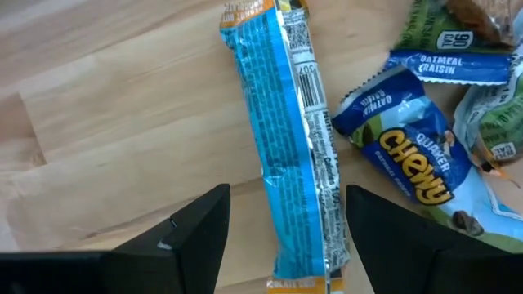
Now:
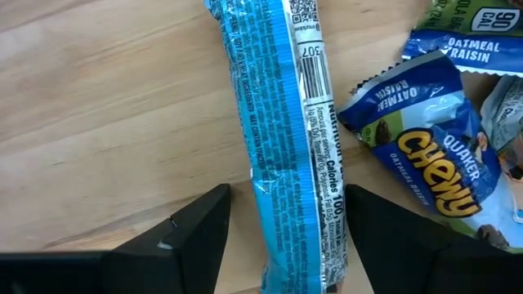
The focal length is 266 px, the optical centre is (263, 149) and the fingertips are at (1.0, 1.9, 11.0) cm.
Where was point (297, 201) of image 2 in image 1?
[300, 192]
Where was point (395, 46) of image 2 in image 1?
[377, 64]
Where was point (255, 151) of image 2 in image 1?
[264, 151]
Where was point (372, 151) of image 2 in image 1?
[361, 151]
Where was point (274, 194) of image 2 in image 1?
[281, 187]
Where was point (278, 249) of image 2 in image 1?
[285, 233]
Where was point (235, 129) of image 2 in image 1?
[248, 135]
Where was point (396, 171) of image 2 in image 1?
[381, 166]
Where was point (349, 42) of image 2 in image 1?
[339, 61]
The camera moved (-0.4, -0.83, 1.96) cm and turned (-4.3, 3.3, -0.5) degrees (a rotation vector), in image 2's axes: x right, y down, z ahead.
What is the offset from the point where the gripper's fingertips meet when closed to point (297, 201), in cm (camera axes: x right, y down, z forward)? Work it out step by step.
In image 1: (300, 192)
Lens distortion: small
Without the rotation = (300, 192) rotated by (4.3, -3.3, 0.5) degrees = (284, 172)
Parallax in y = 172 − 201 = -29 px
Pixels from centre = 172 − 149 = 23 px
Depth = (focal length × move down − pixels from centre × move ahead) ÷ parallax = (266 × (-0.83) − 23 × 1.96) ÷ (-29) = (-220.78 − 45.08) ÷ (-29) = -265.86 ÷ (-29) = 9.2 cm
Right of the camera = (x − centre x) × depth ÷ focal length = (297 − 263) × 9.2 ÷ 266 = 1.2 cm
Down from the camera = (y − centre y) × depth ÷ focal length = (201 − 149) × 9.2 ÷ 266 = 1.8 cm
Offset = (right, down, depth) − fingertips = (1.2, 1.8, 9.2) − (1.0, 1.9, 11.0) = (0.2, -0.1, -1.8) cm
Would the fingertips close on that exact spot? yes
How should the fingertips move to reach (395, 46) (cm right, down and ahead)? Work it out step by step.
In image 1: (377, 64)
Lens distortion: small
Without the rotation = (377, 64) rotated by (4.3, -3.3, 0.5) degrees = (363, 45)
Parallax in x = 363 − 395 = -32 px
Pixels from centre = 363 − 263 = 100 px
Depth = (focal length × move right − pixels from centre × move ahead) ÷ parallax = (266 × (-0.4) − 100 × 1.96) ÷ (-32) = (-106.4 − 196) ÷ (-32) = -302.4 ÷ (-32) = 9.4 cm
Right of the camera = (x − centre x) × depth ÷ focal length = (395 − 263) × 9.4 ÷ 266 = 4.7 cm
Down from the camera = (y − centre y) × depth ÷ focal length = (46 − 149) × 9.4 ÷ 266 = -3.6 cm
Offset = (right, down, depth) − fingertips = (4.7, -3.6, 9.4) − (1.0, 1.9, 11.0) = (3.7, -5.5, -1.6) cm
Would the fingertips close on that exact spot? no
